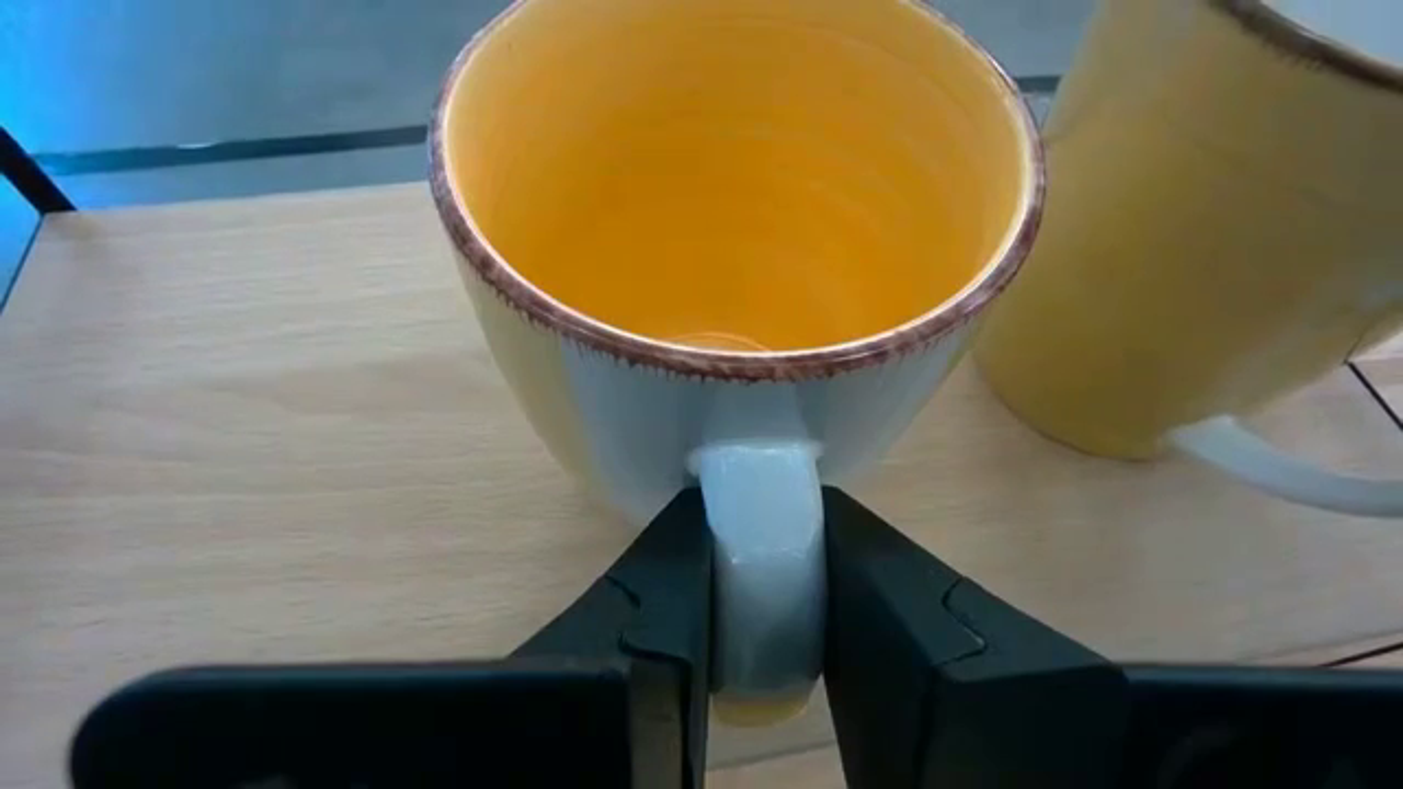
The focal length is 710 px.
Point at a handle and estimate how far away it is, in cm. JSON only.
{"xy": [761, 496], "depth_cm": 8.7}
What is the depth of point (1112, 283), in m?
0.16
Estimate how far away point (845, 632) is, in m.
0.08
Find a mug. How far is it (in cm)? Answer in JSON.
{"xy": [737, 172], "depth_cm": 14.2}
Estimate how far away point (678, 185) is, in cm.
14.4
